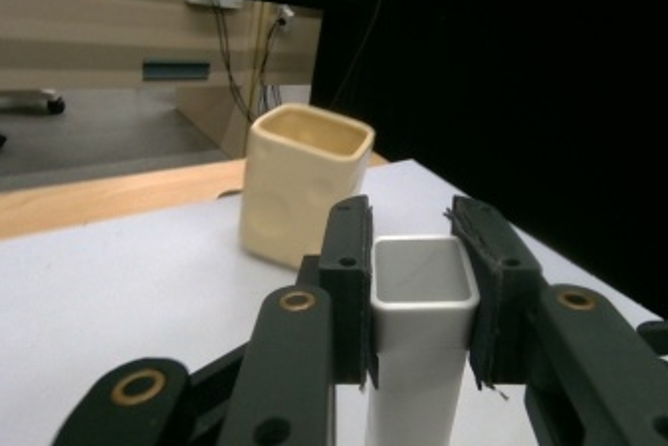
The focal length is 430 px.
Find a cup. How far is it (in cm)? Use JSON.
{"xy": [300, 183], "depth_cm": 30.4}
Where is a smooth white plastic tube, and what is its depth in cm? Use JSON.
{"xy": [435, 270], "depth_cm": 8.7}
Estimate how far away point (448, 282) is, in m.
0.086
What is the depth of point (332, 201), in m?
0.312
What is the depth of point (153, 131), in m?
1.773
